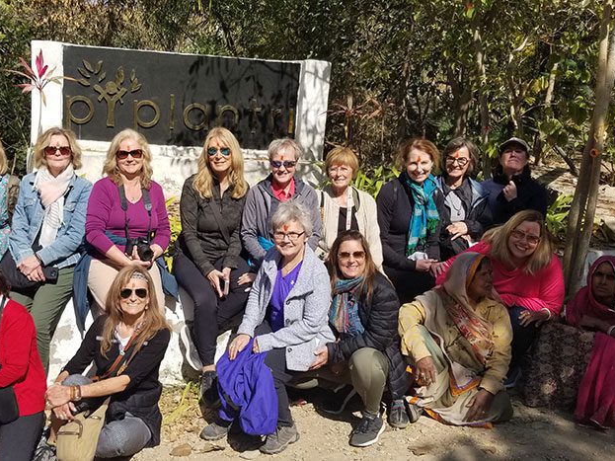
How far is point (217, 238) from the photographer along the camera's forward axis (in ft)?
14.8

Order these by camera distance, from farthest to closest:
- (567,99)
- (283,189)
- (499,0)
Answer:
1. (567,99)
2. (499,0)
3. (283,189)

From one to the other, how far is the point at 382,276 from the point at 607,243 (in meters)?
3.39

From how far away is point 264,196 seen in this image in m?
4.44

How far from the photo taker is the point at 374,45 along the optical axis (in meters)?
8.16

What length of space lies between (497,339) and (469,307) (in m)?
0.24

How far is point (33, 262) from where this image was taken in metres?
4.06

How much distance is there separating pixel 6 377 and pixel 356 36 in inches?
235

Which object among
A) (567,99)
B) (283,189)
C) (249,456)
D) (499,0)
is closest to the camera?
(249,456)

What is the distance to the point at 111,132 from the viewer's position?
6.16 meters

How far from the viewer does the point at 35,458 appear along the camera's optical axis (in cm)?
353

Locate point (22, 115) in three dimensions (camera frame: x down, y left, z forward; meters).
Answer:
(-1.48, 3.69, 8.96)

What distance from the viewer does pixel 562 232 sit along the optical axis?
650 cm

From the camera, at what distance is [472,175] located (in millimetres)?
5336

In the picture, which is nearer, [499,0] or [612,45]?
[612,45]

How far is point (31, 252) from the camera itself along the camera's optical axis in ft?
13.4

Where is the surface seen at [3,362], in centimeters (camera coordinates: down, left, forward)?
(66, 151, 344)

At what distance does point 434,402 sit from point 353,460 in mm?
680

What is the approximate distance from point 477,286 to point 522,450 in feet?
3.03

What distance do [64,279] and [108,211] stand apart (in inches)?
19.5

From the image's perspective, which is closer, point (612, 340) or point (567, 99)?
point (612, 340)

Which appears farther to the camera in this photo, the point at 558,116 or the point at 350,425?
the point at 558,116

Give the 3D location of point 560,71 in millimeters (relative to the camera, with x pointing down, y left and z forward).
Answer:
(-1393, -2209, 6369)
